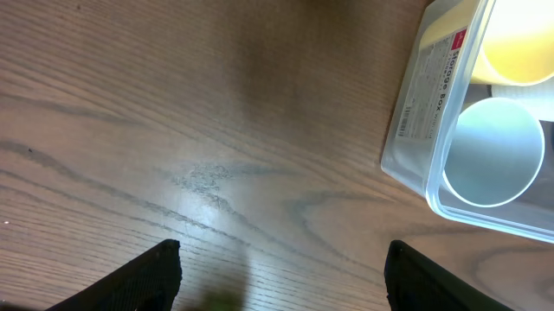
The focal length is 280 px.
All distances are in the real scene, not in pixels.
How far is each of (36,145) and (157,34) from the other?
0.142m

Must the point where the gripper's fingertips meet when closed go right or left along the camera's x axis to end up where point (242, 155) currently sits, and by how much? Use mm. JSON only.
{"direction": "left", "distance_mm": 33}

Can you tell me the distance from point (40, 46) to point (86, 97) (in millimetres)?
52

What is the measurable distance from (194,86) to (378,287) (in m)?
0.274

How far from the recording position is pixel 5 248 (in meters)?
0.251

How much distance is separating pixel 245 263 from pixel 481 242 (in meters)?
0.254

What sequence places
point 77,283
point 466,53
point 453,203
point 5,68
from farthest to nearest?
point 77,283 → point 5,68 → point 453,203 → point 466,53

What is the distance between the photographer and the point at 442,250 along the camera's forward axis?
0.298m

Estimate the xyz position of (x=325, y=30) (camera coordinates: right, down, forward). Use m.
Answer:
(0.042, -0.113, 0.252)

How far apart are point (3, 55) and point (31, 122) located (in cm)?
5.6

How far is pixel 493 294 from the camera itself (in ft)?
1.028

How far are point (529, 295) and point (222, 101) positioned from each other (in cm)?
40.1

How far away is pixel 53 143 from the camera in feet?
0.793

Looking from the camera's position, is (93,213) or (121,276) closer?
(121,276)

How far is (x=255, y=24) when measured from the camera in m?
0.245

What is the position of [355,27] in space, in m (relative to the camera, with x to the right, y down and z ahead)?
(0.069, -0.117, 0.254)

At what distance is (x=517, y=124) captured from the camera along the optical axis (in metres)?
0.198

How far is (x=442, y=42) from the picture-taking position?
20.1cm

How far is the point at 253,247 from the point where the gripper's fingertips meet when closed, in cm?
19.0

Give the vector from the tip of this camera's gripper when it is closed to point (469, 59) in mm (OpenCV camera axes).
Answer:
(115, -92, 72)

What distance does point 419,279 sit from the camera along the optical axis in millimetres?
72

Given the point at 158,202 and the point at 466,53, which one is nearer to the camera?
the point at 466,53

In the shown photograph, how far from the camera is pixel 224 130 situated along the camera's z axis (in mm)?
256

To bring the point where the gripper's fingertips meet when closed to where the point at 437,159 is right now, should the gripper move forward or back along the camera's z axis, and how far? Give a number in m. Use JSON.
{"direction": "forward", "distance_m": 0.083}

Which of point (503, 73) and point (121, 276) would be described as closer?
point (121, 276)

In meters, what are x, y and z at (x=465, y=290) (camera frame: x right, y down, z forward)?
(0.041, 0.030, 0.061)

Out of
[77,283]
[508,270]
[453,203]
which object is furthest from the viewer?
[508,270]
